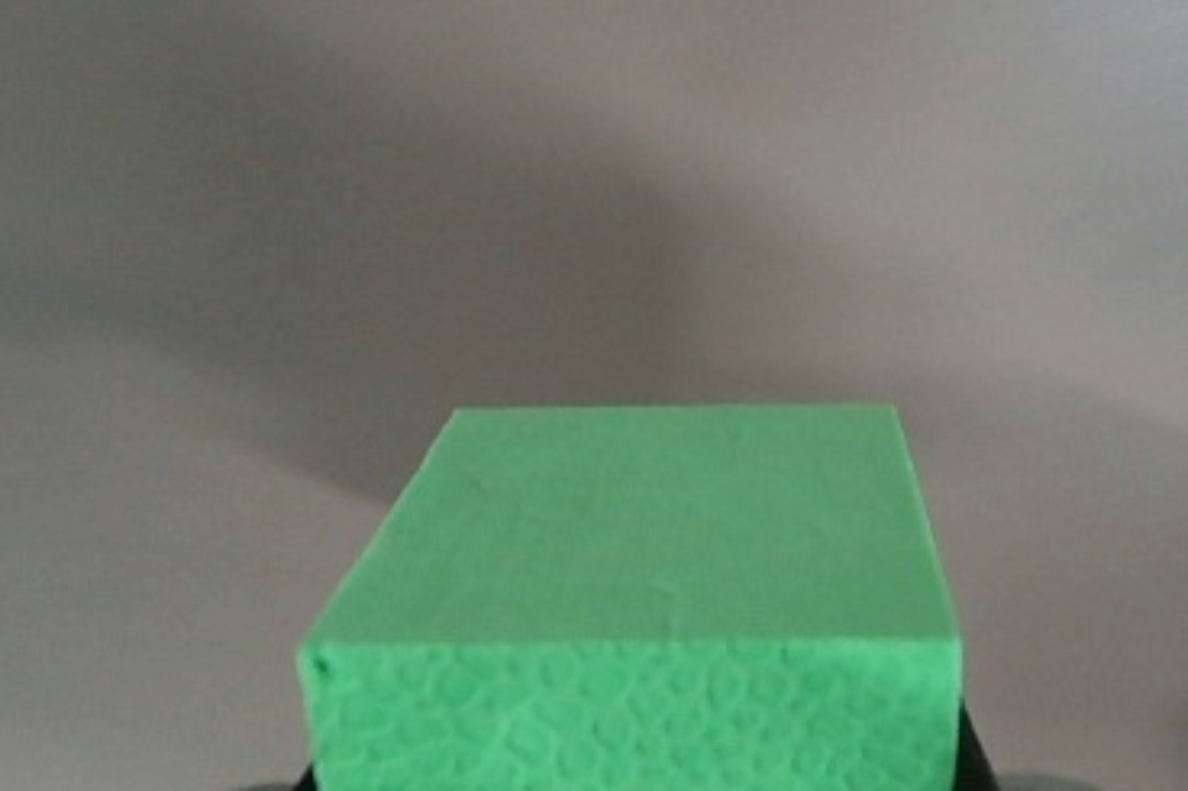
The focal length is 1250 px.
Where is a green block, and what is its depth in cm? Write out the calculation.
Location: (634, 663)
Endpoints: (308, 711), (957, 711)
Span in pixels = 957 - 308 = 649 px
Physical span ≈ 5.7 cm
Depth = focal length * physical span / span in pixels = 1250 * 5.7 / 649 = 11.0 cm
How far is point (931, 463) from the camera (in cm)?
23.3
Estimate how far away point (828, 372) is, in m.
0.228
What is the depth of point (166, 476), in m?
0.243
